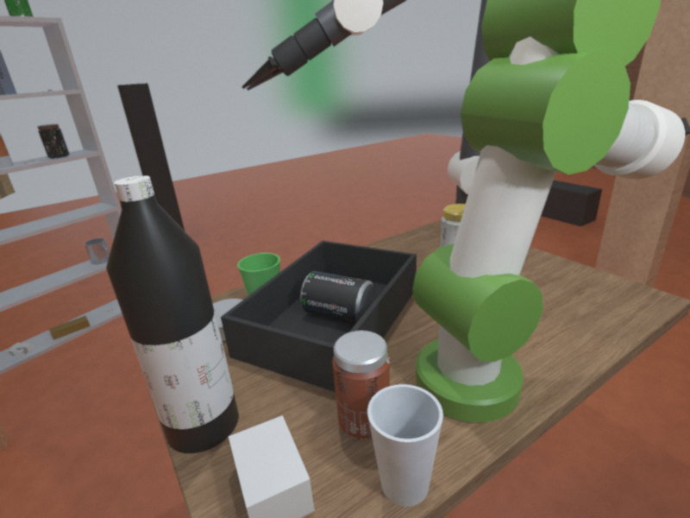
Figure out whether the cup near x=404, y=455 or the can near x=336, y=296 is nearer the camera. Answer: The cup
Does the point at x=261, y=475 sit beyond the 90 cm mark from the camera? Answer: No
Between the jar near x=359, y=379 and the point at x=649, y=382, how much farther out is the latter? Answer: 97.8 cm
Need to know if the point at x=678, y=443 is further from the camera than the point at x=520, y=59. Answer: Yes
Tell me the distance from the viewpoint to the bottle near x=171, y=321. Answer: 39.7 cm
